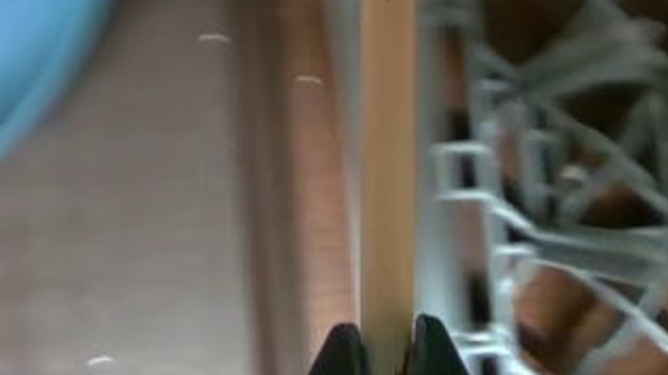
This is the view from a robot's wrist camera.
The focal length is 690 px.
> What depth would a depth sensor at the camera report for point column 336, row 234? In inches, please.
Approximately 9 in
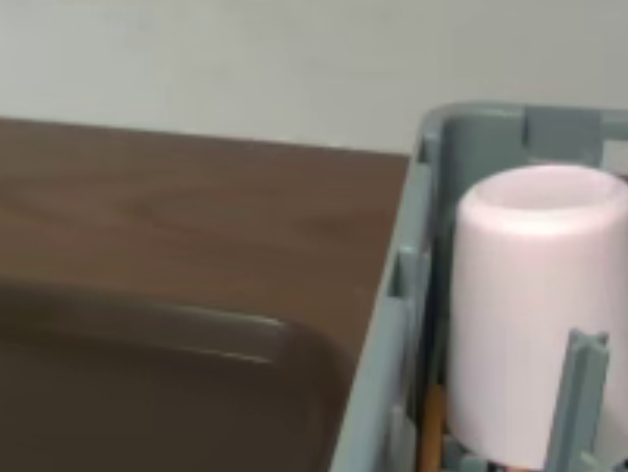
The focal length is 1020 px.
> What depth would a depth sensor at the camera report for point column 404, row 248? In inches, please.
Approximately 12 in
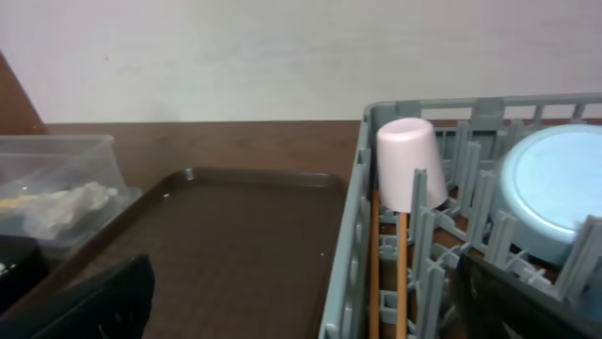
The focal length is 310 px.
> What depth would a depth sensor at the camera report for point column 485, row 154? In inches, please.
Approximately 16 in
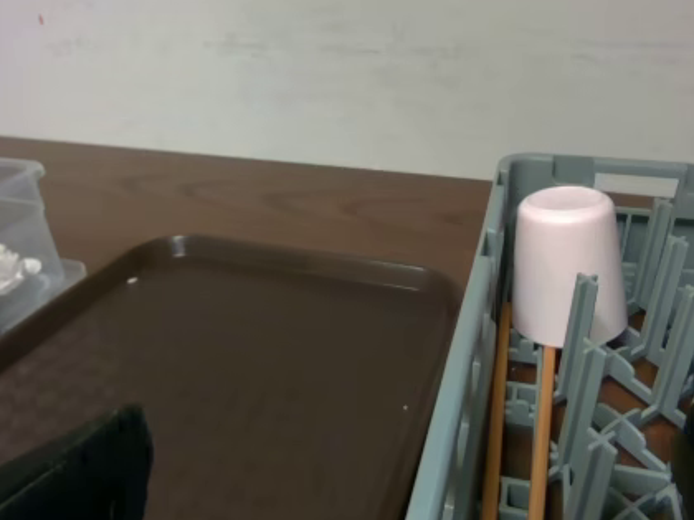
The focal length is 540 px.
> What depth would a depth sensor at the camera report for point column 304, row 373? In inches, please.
Approximately 14 in
